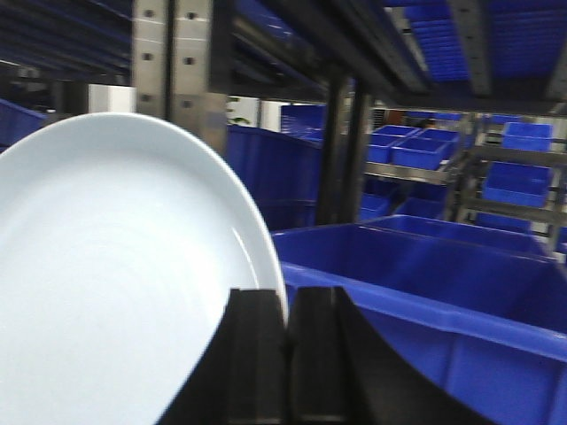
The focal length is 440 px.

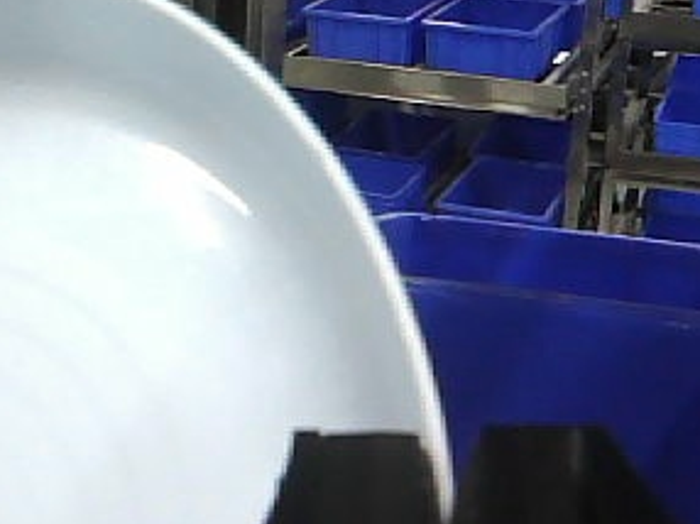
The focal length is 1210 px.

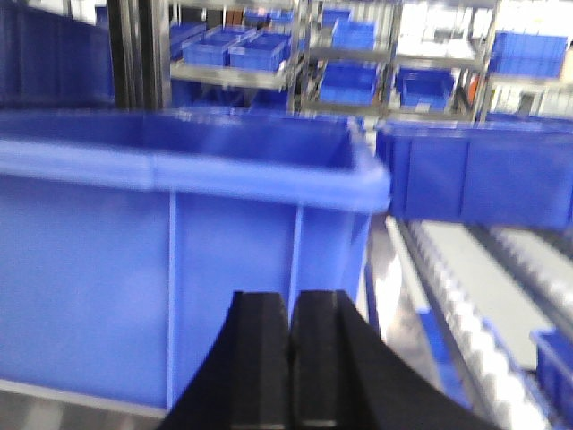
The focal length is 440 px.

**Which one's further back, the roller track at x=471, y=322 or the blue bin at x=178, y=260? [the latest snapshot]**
the roller track

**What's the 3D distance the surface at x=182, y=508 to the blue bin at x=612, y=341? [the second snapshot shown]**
52.1 centimetres

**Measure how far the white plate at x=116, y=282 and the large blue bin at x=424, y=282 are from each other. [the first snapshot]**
63.5 centimetres

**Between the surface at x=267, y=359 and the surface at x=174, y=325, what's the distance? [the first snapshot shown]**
11.9 centimetres

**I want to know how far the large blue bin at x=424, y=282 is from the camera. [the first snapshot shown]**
74.2 centimetres

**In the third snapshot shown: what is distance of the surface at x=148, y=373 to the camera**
28.2 centimetres

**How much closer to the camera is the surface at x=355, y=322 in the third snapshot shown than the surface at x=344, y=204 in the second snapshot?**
6.5 centimetres

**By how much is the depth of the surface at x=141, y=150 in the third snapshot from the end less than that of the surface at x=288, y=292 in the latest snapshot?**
6.0 centimetres

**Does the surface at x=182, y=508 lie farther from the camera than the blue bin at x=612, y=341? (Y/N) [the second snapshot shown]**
N

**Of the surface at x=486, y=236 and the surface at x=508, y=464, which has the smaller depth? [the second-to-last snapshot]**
the surface at x=508, y=464

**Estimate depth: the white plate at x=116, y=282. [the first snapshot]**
20.0 centimetres

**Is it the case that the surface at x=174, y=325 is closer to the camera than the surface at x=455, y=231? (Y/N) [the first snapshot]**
Y

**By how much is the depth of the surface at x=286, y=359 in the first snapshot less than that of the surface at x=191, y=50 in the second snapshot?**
9.1 centimetres

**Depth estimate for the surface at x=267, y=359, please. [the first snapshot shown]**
8.5 centimetres

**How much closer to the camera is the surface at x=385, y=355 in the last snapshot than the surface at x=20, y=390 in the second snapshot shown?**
10.5 centimetres

